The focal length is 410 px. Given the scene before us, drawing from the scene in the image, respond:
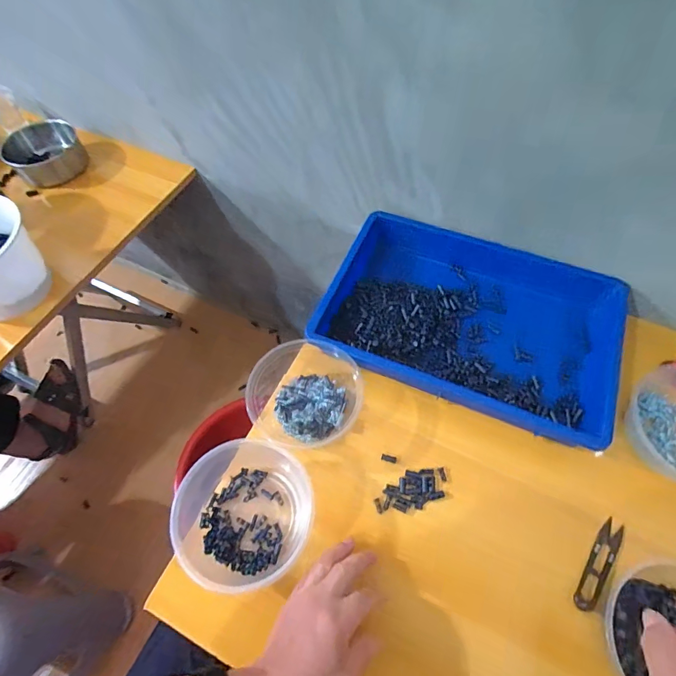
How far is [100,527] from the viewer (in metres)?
0.944

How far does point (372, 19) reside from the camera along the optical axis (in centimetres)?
44.6

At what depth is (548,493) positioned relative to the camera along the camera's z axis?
0.489 m

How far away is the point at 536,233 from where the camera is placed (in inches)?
22.54

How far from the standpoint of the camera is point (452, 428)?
51.3 centimetres

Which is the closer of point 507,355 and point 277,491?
point 277,491

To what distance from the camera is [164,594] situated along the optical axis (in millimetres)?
442

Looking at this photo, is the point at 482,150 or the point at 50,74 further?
the point at 50,74

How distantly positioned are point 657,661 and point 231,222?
36.10 inches

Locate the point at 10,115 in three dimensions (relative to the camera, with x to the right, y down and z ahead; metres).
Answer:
(-0.675, -0.457, 0.841)

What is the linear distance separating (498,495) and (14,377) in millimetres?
1239

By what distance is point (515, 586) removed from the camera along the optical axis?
47.1cm

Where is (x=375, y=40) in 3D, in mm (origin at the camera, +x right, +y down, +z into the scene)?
(42, -335, 460)

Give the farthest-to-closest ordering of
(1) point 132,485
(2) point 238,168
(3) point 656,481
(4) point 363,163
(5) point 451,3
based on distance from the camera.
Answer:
(1) point 132,485
(2) point 238,168
(4) point 363,163
(3) point 656,481
(5) point 451,3

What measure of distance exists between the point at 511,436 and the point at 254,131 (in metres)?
0.599

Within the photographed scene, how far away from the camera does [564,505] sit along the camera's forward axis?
1.584ft

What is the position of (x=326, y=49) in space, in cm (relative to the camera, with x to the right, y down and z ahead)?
(-1.4, -35.1, 49.6)

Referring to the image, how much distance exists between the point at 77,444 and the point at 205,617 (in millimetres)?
827

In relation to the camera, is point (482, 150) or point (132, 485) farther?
point (132, 485)

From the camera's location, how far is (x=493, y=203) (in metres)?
0.566

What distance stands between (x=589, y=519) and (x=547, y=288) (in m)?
0.303

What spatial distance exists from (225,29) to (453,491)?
66.1 centimetres

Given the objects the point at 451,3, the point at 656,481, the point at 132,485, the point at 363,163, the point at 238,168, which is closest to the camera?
the point at 451,3
